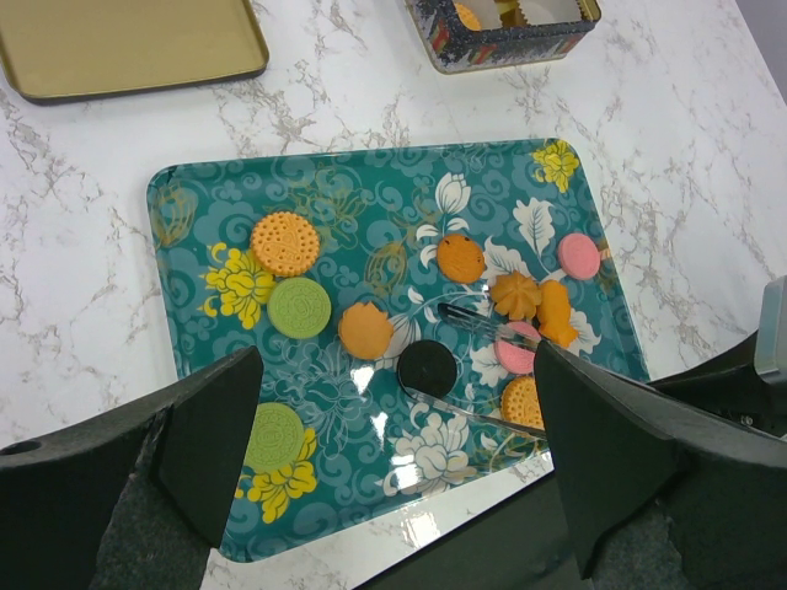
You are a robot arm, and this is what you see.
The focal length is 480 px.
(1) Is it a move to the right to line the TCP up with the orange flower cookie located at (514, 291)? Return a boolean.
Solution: True
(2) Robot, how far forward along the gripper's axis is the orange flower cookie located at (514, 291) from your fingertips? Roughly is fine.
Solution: Around 17 cm forward.
